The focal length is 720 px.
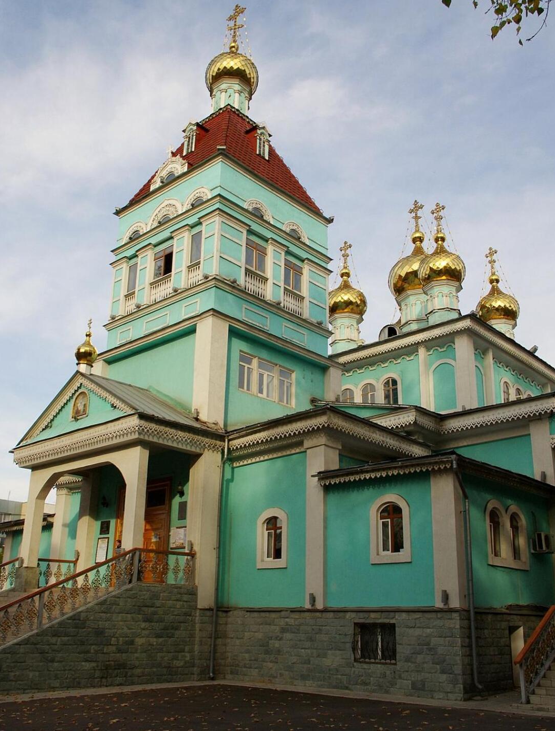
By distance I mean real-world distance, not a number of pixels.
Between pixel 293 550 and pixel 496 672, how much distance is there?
477 centimetres

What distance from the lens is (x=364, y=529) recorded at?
14.4 metres

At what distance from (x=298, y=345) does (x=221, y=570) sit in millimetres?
7197

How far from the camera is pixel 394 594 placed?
1355 cm

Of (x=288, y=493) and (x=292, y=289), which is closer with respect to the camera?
(x=288, y=493)

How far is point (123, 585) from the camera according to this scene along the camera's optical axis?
49.3 feet

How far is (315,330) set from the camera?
22.0m

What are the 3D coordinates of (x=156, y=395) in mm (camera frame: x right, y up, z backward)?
(-3271, -802, -19536)

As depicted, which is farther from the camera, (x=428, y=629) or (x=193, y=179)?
(x=193, y=179)

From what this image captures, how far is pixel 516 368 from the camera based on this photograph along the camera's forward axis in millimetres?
27856

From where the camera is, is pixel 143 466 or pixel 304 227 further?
pixel 304 227

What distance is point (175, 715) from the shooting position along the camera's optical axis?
33.8ft

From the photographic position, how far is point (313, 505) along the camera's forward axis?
1540 centimetres

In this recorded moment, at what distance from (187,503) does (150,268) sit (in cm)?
782

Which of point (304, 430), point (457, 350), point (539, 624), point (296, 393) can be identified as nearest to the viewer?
point (539, 624)

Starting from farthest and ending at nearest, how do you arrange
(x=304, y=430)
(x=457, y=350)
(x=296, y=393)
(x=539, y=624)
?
(x=457, y=350), (x=296, y=393), (x=304, y=430), (x=539, y=624)

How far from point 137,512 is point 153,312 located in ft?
23.0

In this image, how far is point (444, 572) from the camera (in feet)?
42.3

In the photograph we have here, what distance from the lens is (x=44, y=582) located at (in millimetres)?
18809

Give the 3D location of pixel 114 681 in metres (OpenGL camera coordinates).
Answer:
(-3.21, -6.23, -14.05)

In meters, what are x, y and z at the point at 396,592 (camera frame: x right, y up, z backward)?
(2.25, -4.29, -13.54)

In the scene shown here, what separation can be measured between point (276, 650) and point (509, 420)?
28.4ft

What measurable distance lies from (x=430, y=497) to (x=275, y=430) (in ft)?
14.3
